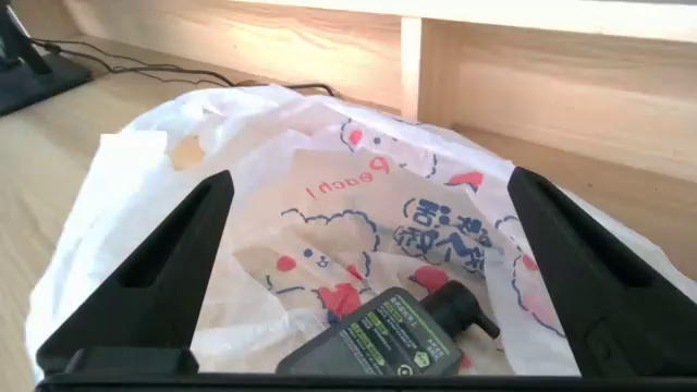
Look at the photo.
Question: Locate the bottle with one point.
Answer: column 388, row 338

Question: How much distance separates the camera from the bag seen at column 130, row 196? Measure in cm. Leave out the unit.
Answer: 16.2

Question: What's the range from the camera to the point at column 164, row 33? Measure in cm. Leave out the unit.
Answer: 69.0

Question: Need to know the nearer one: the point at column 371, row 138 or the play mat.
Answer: play mat not found

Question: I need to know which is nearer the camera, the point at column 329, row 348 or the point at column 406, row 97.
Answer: point at column 329, row 348

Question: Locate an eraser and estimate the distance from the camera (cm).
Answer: not visible

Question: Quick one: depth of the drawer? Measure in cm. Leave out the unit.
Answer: not in the image

